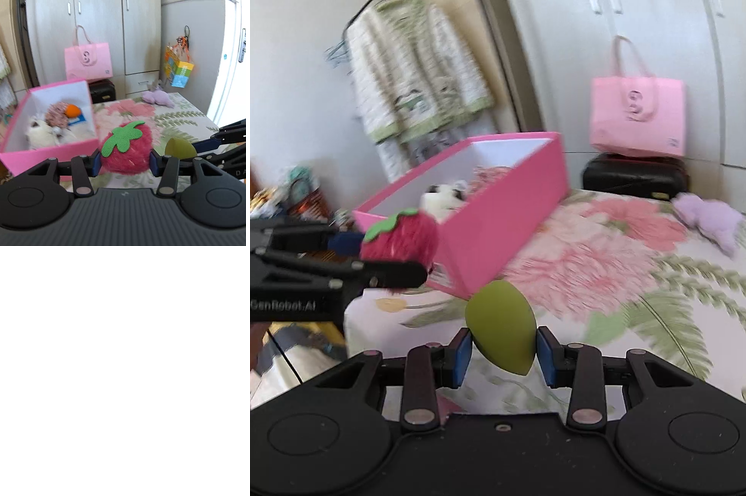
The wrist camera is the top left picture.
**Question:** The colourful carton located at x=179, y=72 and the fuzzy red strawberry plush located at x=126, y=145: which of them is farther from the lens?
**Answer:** That would be the colourful carton.

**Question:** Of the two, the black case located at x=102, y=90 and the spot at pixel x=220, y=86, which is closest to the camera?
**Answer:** Going with the spot at pixel x=220, y=86.

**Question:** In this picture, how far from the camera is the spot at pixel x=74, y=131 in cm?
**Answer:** It's about 33.2 centimetres away.

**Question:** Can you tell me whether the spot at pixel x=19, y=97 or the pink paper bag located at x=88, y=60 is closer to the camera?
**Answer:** The pink paper bag located at x=88, y=60 is closer to the camera.

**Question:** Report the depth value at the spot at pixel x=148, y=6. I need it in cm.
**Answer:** The depth is 82.6 centimetres.

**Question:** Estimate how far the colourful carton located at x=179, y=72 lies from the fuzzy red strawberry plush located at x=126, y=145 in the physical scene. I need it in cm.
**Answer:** Straight line: 83.0 centimetres.

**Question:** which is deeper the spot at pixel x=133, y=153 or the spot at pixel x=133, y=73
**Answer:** That's the spot at pixel x=133, y=73.

